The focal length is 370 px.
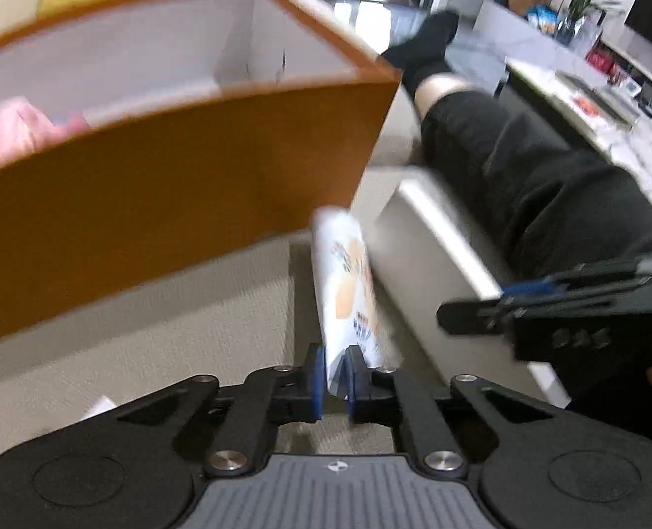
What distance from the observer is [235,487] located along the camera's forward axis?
0.173ft

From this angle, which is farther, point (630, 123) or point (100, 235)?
point (630, 123)

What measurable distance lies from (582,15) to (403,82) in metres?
2.292

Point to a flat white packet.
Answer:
[347, 292]

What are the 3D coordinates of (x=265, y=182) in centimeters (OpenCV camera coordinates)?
(-3.3, -4.5, 19.8)

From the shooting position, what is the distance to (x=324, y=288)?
0.635ft

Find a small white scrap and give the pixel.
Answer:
[98,407]

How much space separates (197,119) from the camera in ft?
0.460

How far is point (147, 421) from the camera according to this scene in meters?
0.075

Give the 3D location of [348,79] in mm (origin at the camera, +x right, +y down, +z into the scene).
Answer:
(10, -90, 164)

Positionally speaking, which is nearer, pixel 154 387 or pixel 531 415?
pixel 531 415

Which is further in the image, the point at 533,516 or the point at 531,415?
the point at 531,415

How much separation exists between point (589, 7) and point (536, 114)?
1.967m

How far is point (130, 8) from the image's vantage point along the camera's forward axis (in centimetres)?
22.4

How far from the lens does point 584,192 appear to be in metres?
0.207

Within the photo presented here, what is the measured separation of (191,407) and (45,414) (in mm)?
159

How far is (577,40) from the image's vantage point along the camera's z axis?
1.638m

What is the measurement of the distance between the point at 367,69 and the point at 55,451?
224 mm

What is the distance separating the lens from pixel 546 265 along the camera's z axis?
223 mm
